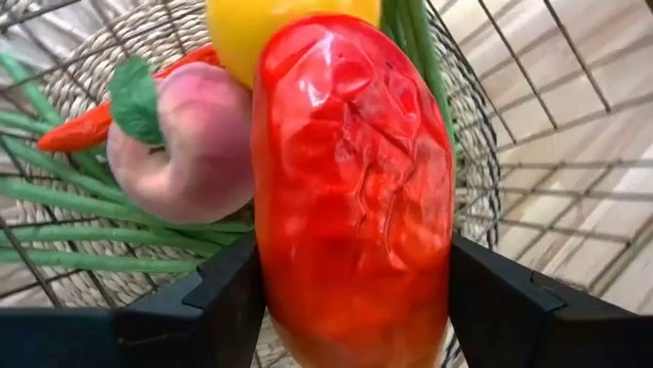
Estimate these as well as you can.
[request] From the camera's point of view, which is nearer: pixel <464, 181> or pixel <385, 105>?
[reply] pixel <385, 105>
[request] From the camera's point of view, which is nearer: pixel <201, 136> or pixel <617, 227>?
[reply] pixel <201, 136>
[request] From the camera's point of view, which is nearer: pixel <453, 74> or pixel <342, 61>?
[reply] pixel <342, 61>
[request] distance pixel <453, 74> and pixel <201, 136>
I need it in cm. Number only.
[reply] 21.4
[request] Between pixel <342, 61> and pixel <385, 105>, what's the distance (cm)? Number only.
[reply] 1.5
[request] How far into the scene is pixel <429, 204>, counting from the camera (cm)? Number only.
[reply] 8.3
